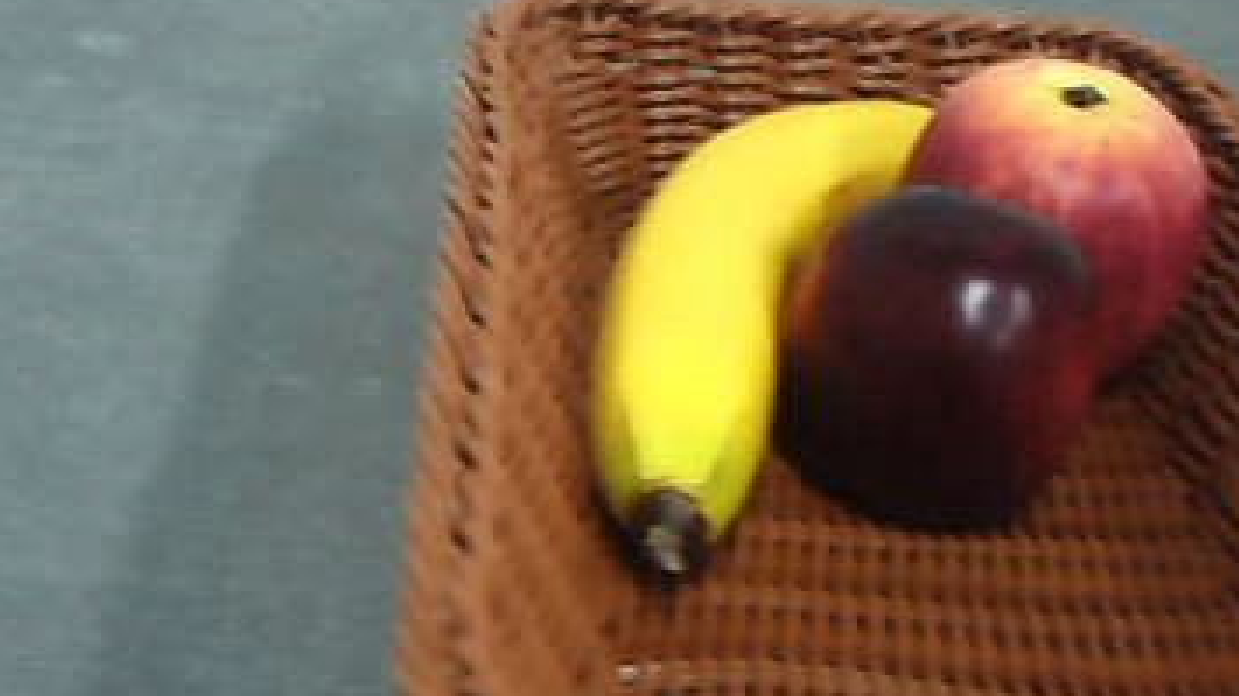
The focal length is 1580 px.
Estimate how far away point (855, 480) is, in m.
0.316
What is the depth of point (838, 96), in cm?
42.2
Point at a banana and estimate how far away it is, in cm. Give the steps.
Pixel: (687, 334)
Edge pixels: (617, 256), (775, 332)
Span in pixels = sqrt((775 - 617)**2 + (332 - 256)**2) = 175 px
Real span ~ 3.7 cm
Depth = focal length * real span / span in pixels = 1580 * 3.7 / 175 = 33.4 cm
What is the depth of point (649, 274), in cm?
32.1
